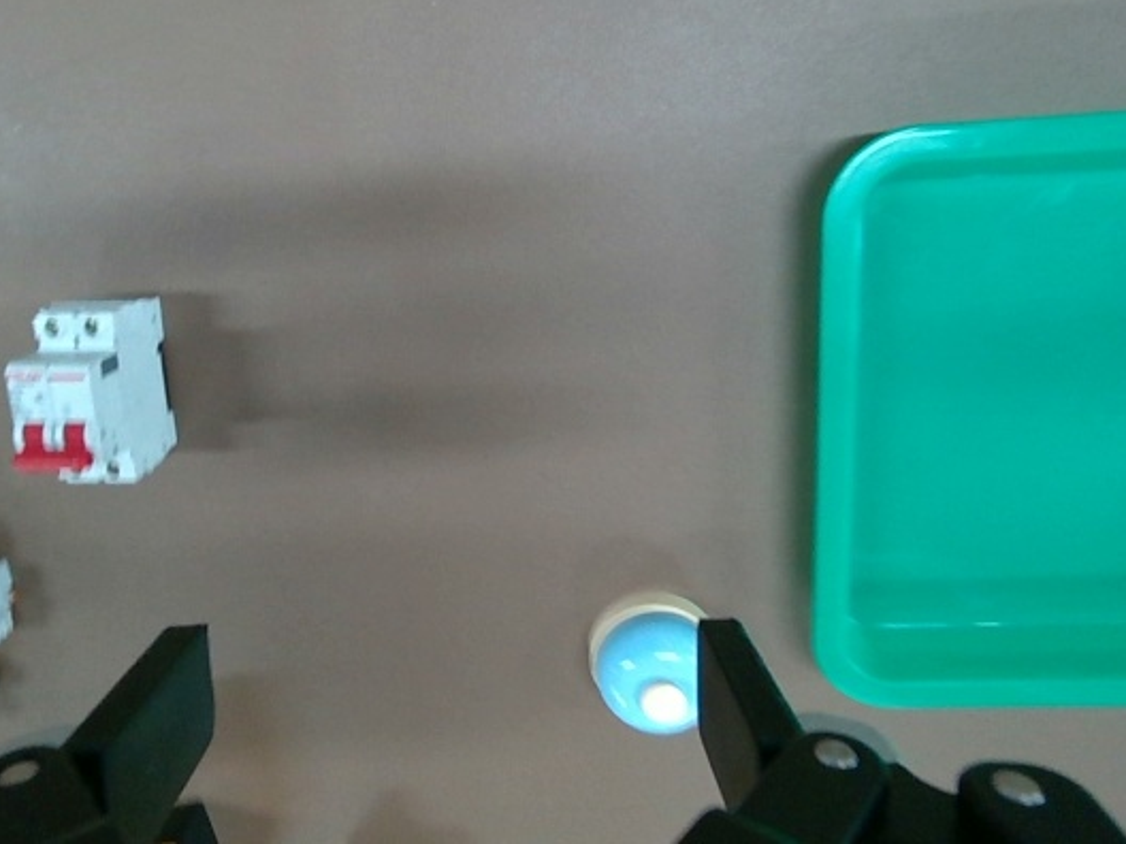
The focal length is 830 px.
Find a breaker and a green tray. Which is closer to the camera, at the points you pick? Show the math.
Breaker: pixel (92, 418), depth ≈ 33.3 cm
Green tray: pixel (1003, 444), depth ≈ 37.5 cm
Depths: 33.3 < 37.5
Closer: breaker
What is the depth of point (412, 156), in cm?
36.3
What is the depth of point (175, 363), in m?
0.394
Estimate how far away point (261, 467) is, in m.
0.404
